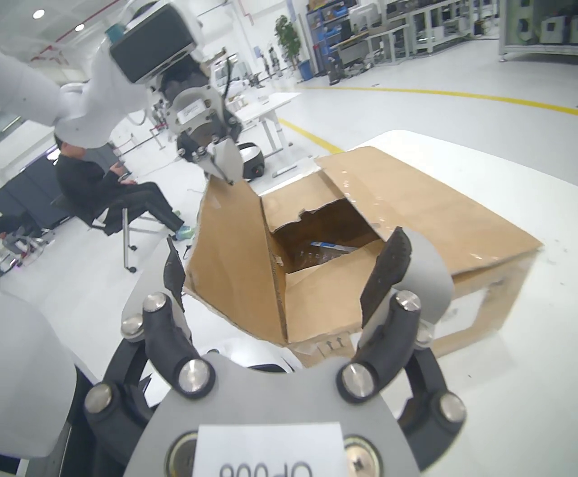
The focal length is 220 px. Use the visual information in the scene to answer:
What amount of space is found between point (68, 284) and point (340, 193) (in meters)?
3.082

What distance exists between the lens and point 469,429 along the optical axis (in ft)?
0.658

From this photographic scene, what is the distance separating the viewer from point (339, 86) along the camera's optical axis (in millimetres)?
3865

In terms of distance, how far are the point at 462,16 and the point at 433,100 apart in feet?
8.100

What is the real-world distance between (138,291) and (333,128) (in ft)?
9.509

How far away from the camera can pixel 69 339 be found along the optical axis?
1.558 m

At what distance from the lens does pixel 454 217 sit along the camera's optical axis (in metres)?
0.210

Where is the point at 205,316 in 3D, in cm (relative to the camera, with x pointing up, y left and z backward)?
(-50.6, 44.2, -124.4)

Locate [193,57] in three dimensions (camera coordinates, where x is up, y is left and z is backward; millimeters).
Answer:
(202, 104, -245)

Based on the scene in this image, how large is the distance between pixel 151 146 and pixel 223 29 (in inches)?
127.91

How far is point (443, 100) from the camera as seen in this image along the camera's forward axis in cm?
205.0

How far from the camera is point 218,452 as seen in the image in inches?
1.69

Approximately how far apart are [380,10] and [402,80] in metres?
1.444

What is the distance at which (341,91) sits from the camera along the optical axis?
364.2 cm

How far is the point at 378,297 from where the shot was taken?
8.8 cm

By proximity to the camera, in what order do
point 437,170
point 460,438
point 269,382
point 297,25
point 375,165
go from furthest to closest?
point 297,25 > point 437,170 > point 375,165 > point 460,438 > point 269,382

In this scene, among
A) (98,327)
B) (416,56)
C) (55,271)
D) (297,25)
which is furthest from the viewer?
(297,25)

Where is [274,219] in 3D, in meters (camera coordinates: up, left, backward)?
(0.017, 0.013, -0.360)

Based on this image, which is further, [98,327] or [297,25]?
[297,25]

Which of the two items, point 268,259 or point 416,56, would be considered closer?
point 268,259

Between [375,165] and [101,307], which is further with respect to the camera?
[101,307]

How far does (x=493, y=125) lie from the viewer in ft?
4.866

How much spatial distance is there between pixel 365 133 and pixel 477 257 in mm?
2380
